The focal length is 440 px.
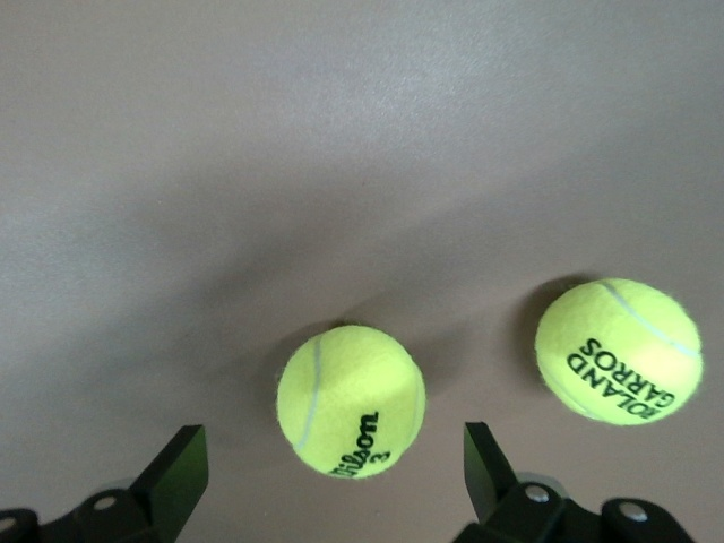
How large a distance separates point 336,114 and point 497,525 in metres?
0.172

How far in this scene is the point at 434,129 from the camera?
8.11 inches

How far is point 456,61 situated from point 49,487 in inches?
12.28

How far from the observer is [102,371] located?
0.748ft

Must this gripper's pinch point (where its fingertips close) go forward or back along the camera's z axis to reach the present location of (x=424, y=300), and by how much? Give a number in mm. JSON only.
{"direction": "forward", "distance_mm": 65}

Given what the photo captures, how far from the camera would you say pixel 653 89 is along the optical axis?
0.207 metres

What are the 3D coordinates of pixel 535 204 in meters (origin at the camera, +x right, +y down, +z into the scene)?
(0.086, -0.035, 0.218)

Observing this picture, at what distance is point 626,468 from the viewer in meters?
0.267

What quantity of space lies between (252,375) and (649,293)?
196 millimetres

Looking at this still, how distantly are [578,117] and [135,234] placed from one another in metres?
0.221

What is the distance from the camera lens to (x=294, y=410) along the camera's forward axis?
0.599ft

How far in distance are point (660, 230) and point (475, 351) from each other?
0.115 meters

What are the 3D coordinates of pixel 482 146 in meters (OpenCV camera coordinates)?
(0.056, -0.061, 0.209)

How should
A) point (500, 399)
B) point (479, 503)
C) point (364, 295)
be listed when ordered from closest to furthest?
point (479, 503) < point (364, 295) < point (500, 399)

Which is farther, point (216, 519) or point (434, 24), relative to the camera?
point (216, 519)

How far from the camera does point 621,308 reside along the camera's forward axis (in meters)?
0.185

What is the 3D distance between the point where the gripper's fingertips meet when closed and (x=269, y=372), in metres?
0.081

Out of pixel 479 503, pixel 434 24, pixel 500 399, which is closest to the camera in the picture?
pixel 479 503

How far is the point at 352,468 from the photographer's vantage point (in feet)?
0.600

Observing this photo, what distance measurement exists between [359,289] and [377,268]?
0.014 metres

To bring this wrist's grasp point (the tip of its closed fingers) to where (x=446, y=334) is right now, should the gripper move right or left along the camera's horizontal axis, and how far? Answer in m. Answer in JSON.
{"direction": "right", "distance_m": 0.054}

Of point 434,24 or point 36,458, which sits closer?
point 434,24

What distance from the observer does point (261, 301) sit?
0.732 feet

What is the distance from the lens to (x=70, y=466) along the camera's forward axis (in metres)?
0.242

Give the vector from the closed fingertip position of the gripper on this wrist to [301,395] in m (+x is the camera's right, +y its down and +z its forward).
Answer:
(-0.015, -0.009, 0.018)

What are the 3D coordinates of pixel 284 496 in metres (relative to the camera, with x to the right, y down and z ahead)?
(-0.047, 0.131, 0.256)

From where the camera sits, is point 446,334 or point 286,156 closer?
point 286,156
